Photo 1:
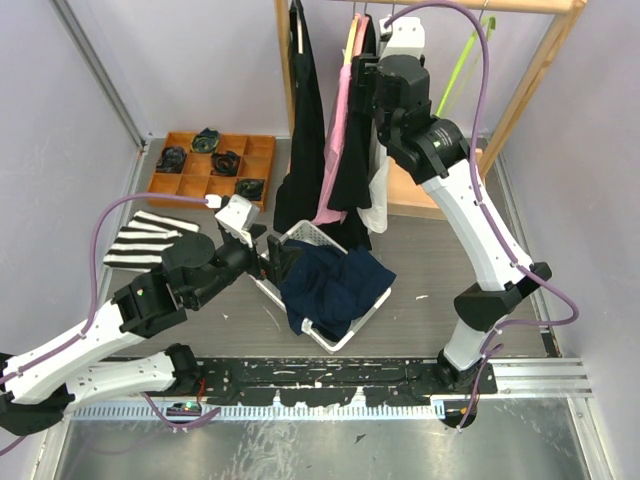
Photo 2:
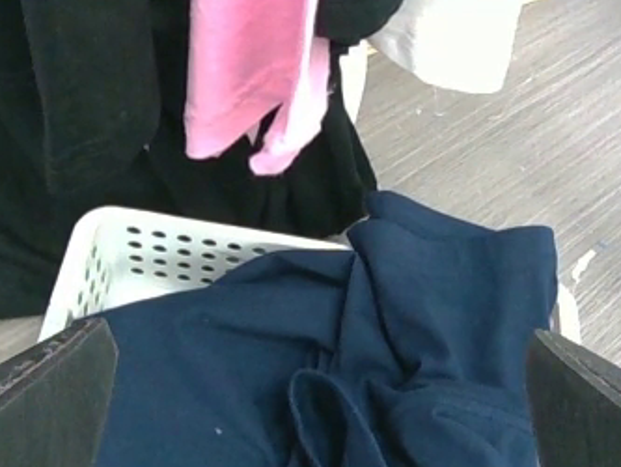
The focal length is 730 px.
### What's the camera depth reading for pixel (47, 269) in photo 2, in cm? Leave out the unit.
45.6

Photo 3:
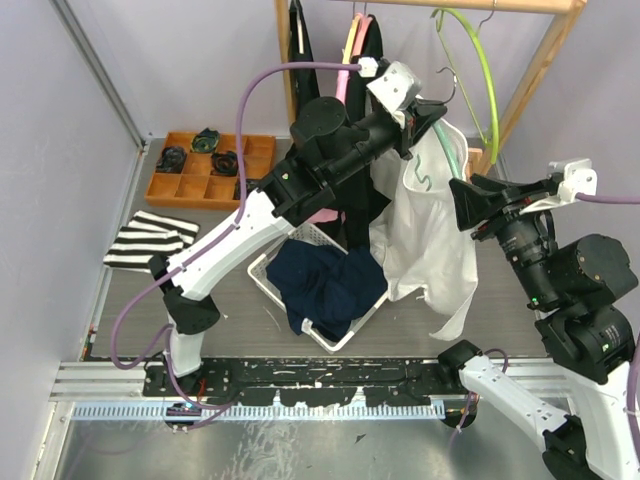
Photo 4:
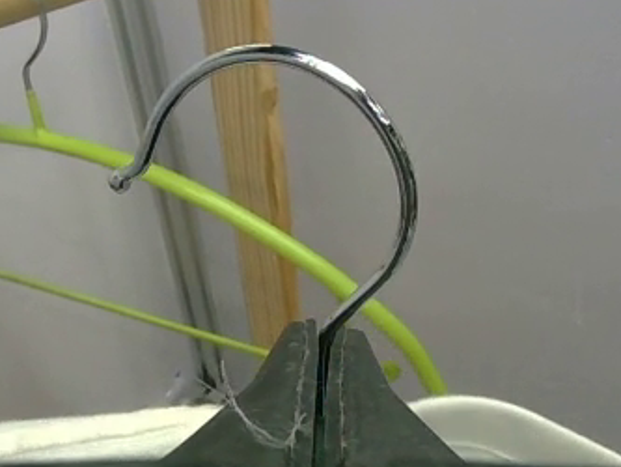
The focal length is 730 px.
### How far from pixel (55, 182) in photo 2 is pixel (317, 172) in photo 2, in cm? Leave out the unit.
19.6

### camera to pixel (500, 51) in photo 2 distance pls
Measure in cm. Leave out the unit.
34.6

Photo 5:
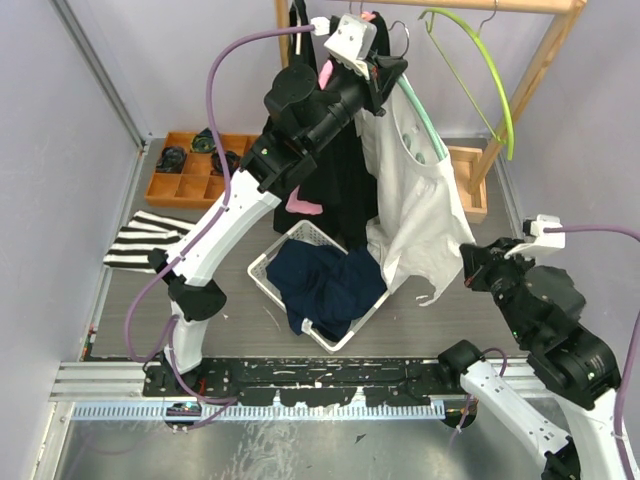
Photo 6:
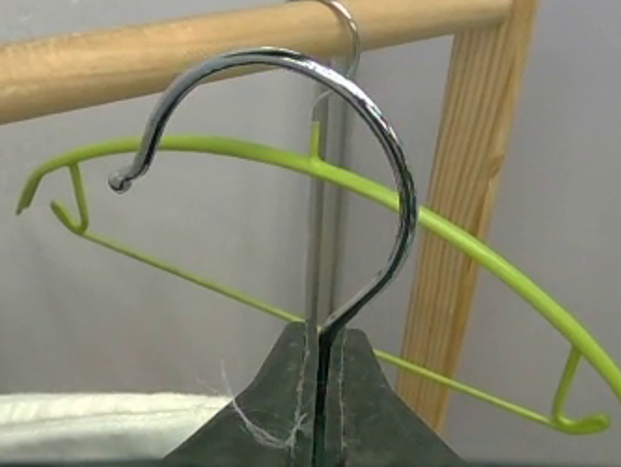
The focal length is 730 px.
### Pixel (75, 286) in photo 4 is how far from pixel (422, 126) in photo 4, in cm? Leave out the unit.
38.1

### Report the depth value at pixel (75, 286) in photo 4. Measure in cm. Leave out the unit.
73.9

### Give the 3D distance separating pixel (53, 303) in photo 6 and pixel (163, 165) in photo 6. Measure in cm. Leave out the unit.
14.9

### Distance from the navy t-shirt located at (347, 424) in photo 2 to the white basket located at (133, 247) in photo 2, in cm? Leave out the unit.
17.8

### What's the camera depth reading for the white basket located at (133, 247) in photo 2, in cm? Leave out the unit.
44.4

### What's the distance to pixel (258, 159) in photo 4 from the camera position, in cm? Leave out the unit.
48.3

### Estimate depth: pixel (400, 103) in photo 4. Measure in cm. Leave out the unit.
61.3

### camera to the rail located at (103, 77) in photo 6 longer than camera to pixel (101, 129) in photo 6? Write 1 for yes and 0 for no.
0

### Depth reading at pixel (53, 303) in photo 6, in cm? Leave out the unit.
61.1

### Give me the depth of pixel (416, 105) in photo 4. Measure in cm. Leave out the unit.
60.4

